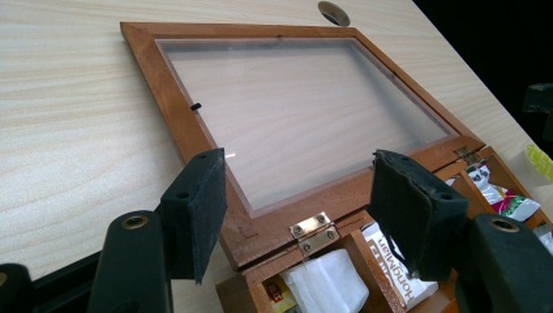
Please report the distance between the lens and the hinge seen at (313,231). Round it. Somewhere near 14 centimeters.
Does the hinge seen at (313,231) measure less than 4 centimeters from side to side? Yes
